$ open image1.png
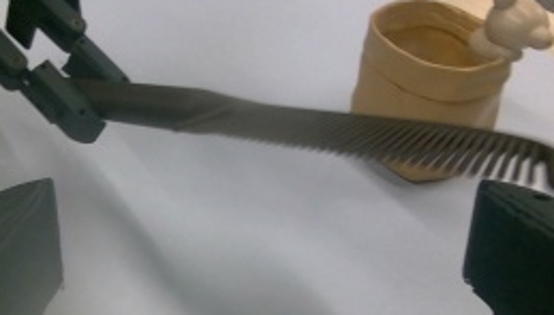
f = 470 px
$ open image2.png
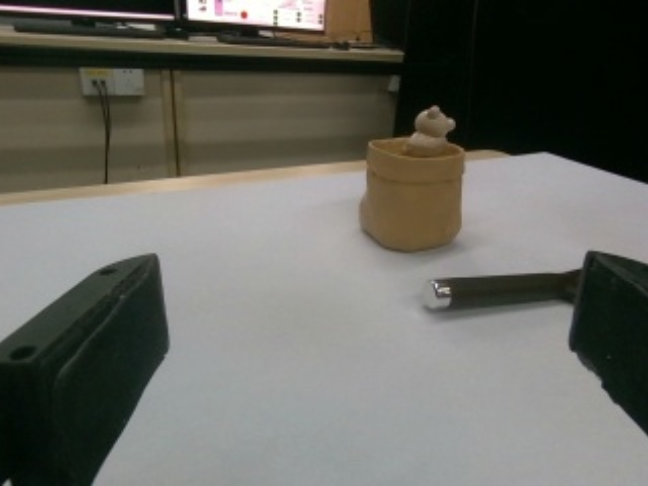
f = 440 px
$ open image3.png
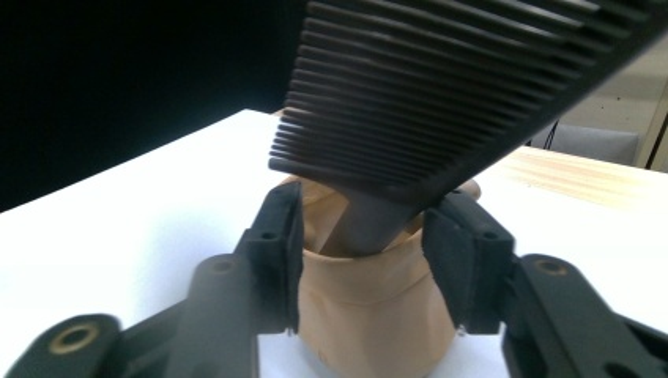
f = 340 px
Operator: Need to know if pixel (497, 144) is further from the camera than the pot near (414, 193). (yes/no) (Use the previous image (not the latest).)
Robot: Yes.
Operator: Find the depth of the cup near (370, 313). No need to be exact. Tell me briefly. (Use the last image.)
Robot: About 5 inches from the camera.
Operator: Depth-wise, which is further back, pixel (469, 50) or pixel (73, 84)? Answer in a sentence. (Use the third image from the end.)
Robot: Pixel (469, 50) is farther.
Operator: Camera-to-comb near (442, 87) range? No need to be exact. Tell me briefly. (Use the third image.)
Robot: About 2 inches.
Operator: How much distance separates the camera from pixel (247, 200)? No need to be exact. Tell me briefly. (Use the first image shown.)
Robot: Estimated at 11 inches.
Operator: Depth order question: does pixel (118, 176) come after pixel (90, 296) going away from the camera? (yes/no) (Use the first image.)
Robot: Yes.
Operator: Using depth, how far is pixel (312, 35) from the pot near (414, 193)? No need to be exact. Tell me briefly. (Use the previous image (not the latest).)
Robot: Approximately 70 inches.
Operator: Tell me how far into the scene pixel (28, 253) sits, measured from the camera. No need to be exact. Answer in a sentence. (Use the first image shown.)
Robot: That's 3 inches.
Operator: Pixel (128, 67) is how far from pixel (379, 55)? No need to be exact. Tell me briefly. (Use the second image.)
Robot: Roughly 34 inches.
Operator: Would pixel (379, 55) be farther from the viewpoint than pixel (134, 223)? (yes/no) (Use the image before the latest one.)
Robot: Yes.
